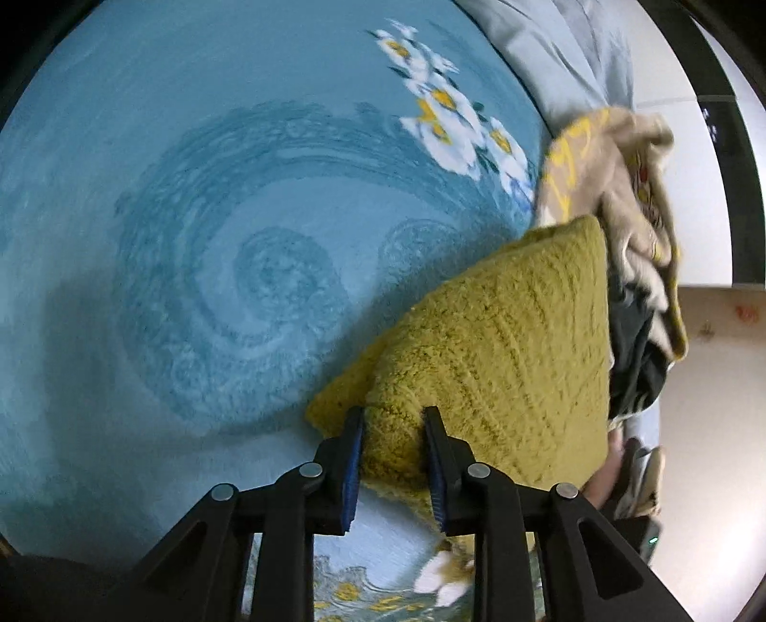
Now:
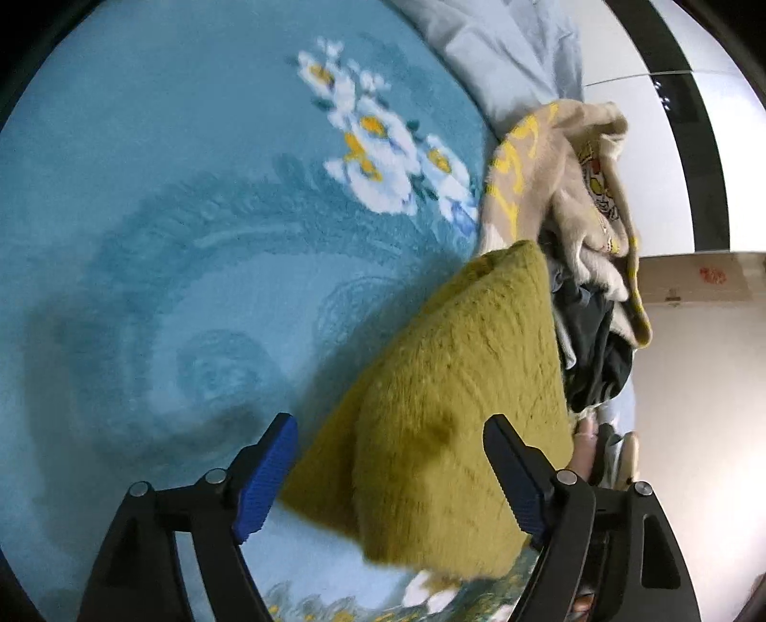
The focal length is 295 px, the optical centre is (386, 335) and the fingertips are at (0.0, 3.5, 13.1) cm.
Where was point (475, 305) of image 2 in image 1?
[527, 259]
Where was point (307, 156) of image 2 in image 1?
[385, 108]
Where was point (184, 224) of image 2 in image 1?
[269, 135]
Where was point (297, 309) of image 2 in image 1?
[365, 231]
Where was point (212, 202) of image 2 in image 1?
[298, 124]
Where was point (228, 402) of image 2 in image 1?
[282, 302]
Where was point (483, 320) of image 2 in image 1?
[532, 274]
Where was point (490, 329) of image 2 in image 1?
[539, 285]
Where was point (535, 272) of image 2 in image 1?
[594, 245]
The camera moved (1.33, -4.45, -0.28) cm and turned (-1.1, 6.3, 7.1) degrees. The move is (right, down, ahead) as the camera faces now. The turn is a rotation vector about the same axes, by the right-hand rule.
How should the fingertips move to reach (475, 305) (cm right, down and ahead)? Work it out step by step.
Same point in image 1: (527, 259)
Lens distortion: too large to triangulate
Depth by eye: about 16.3 cm
Right of the camera: about 5.1 cm
Down from the camera: about -1.7 cm
From the fingertips = (right, down, depth) - fingertips = (5.1, -1.7, 16.3) - (0.0, 3.5, 13.1) = (5.1, -5.2, 3.2) cm
Between the fingers? no
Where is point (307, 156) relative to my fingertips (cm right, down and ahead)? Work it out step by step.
Same point in image 1: (385, 108)
Lens distortion: too large to triangulate
Depth by eye: about 16.0 cm
Right of the camera: about -5.2 cm
Down from the camera: about -11.6 cm
From the fingertips = (right, down, depth) - fingertips = (-5.2, -11.6, 16.0) - (0.0, 3.5, 13.1) = (-5.2, -15.1, 2.9) cm
Between the fingers? no
